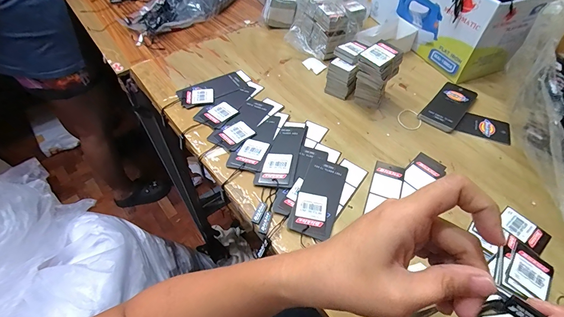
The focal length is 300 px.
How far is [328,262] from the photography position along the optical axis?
169 mm

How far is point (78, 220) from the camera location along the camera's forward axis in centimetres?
81.9

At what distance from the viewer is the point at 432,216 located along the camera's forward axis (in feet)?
0.513

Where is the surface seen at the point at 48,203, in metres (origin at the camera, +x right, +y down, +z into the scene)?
(-0.653, 0.126, 0.829)

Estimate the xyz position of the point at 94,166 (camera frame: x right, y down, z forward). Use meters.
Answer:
(-0.898, 0.040, 1.426)

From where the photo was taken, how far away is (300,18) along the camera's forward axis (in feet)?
1.809

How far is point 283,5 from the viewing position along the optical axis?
1.929 feet

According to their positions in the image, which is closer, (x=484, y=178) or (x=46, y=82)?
(x=484, y=178)

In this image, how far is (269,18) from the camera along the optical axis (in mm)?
599

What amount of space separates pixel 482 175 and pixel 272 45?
1.383 ft

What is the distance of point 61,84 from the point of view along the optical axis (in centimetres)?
84.1

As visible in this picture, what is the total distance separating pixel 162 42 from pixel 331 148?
17.12 inches

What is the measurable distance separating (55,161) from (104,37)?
3.849 ft

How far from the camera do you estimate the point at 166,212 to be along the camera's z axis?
1.335 metres

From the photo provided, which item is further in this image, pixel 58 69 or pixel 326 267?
pixel 58 69

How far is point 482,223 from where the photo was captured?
150 millimetres

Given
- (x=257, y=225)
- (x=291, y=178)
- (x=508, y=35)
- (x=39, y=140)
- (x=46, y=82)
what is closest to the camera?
(x=257, y=225)

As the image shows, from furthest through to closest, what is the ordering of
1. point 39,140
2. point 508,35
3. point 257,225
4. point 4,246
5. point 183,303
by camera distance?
point 39,140 > point 4,246 > point 508,35 > point 257,225 > point 183,303

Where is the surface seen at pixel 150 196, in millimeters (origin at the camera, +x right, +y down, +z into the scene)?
(-598, 172, 1349)

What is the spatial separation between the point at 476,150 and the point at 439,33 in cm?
22.2

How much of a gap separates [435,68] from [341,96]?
0.673 ft

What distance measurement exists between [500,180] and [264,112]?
0.330 metres

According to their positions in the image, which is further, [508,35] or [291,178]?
[508,35]
